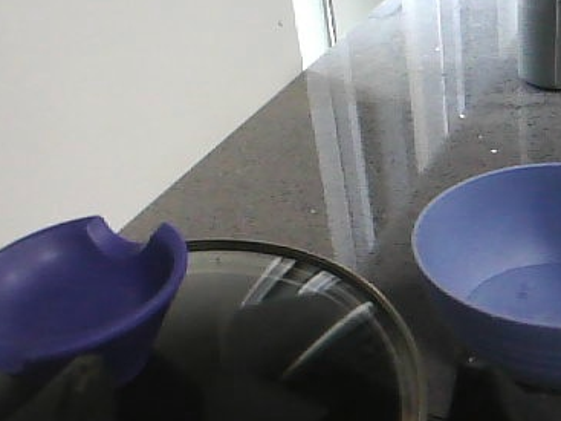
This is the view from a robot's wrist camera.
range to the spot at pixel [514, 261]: 45.9 cm.
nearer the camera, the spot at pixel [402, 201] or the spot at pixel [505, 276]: The spot at pixel [505, 276].
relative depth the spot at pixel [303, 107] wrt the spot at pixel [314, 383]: 53.3 cm.
